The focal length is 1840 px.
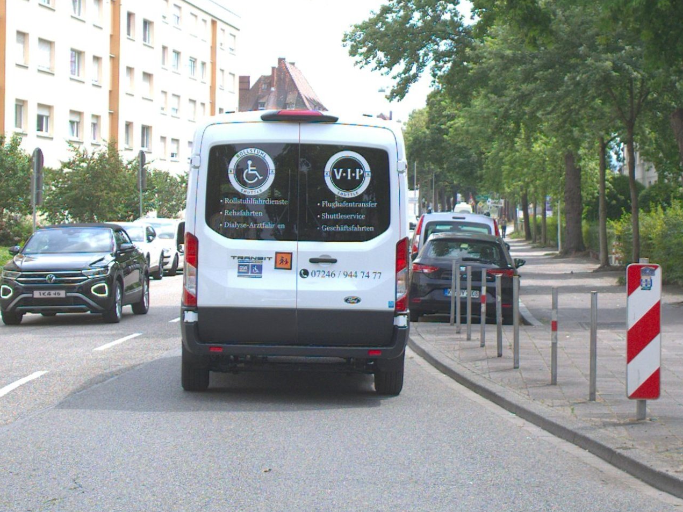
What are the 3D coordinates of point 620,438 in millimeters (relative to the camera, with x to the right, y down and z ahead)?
(2018, 1314, 13351)

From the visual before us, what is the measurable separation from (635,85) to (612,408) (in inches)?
1196

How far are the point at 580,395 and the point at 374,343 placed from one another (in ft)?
6.44

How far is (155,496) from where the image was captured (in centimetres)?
1015

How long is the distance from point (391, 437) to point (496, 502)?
2.98 m

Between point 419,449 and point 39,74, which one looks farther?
point 39,74

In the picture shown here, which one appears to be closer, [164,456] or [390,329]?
[164,456]

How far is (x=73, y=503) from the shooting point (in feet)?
32.6

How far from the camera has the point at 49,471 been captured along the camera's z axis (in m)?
11.1

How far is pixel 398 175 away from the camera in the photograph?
15340 millimetres

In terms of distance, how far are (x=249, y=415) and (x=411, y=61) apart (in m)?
61.6

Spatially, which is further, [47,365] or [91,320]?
[91,320]

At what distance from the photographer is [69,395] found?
1612cm

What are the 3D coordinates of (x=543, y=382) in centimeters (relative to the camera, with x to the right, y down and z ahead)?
(186, 116, 1700)

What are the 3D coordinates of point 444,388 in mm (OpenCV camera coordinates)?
(970, 1249, 17438)

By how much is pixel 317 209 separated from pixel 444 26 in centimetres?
5729

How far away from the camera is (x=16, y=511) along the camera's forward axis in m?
9.54

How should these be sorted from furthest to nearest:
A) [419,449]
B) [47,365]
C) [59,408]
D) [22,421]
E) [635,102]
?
1. [635,102]
2. [47,365]
3. [59,408]
4. [22,421]
5. [419,449]

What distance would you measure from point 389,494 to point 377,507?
0.41 meters

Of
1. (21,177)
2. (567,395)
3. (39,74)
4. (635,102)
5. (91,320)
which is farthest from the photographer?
(39,74)

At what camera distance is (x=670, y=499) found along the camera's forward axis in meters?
10.8

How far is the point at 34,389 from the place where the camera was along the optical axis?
16.9 meters

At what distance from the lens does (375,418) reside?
1462 centimetres
